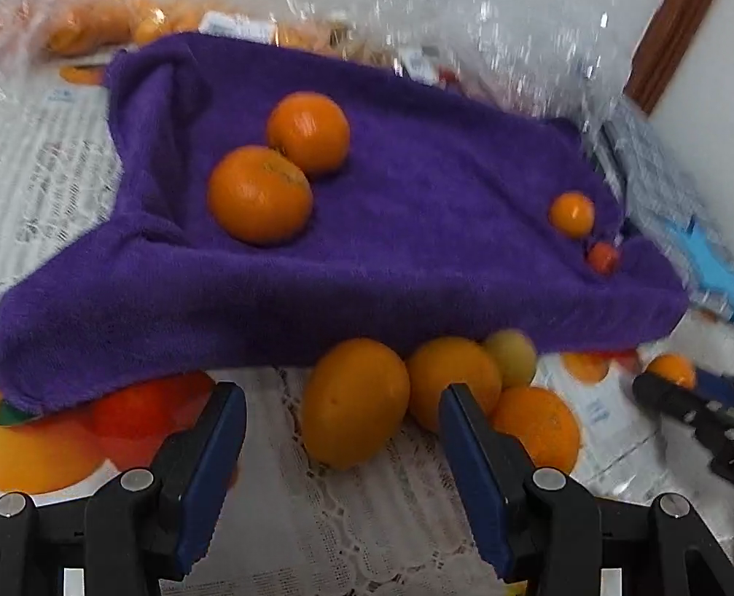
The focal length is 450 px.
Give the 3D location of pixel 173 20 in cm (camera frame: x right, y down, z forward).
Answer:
(-14.3, -20.8, 26.6)

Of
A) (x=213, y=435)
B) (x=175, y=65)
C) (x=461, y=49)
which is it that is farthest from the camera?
(x=461, y=49)

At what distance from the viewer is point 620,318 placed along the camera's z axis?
21.5 centimetres

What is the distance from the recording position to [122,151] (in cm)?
17.7

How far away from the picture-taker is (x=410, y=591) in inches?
4.46

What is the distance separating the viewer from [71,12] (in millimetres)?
210

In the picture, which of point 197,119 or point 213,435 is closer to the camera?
point 213,435

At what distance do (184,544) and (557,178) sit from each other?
37.4 centimetres

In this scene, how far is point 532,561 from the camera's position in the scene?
63 mm

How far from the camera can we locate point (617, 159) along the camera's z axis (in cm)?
38.3

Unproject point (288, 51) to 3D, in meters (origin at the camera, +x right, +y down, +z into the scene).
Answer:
(-0.050, -0.162, 0.260)

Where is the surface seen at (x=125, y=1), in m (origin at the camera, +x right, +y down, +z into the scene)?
(-0.186, -0.230, 0.255)

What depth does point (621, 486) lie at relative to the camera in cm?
17.0

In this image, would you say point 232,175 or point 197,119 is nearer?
point 232,175

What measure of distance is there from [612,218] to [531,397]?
0.721ft

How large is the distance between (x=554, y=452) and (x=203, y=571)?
0.114m

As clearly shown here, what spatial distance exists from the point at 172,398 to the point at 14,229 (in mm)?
99

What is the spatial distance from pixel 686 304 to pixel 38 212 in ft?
1.201

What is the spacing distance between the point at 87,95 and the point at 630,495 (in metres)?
0.362

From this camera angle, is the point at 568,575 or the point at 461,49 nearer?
the point at 568,575

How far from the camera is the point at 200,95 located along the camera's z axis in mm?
227

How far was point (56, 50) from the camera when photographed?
0.720 ft

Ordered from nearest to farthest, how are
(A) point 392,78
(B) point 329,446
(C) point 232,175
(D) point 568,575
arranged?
(D) point 568,575 → (B) point 329,446 → (C) point 232,175 → (A) point 392,78
